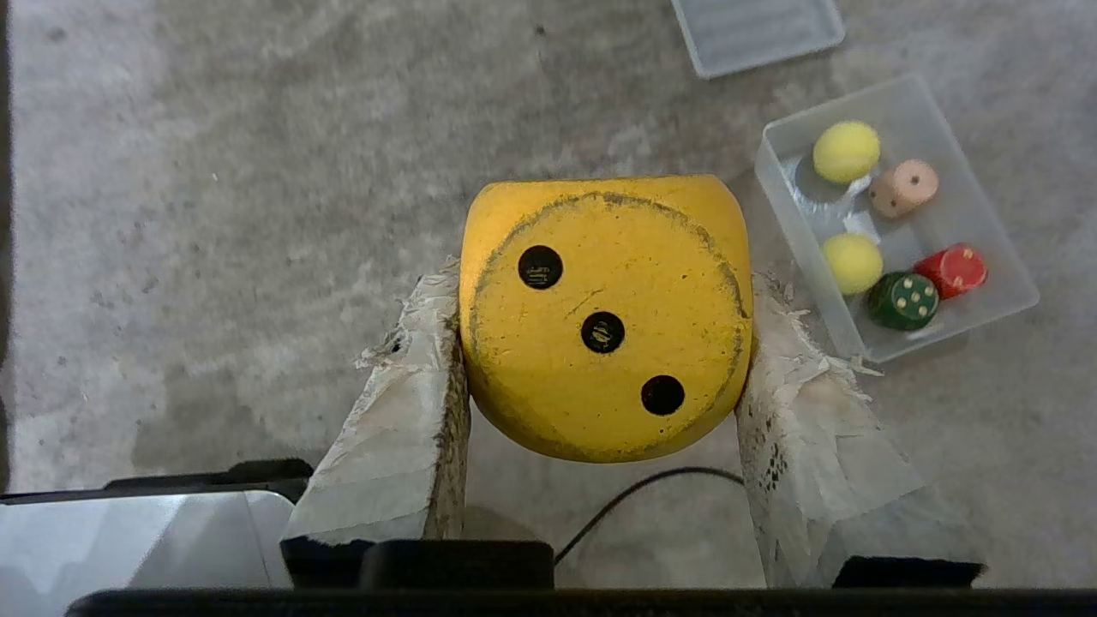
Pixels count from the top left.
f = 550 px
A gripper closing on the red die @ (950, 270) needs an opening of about 5.3 cm.
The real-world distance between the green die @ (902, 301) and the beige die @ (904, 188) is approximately 12.0 cm.
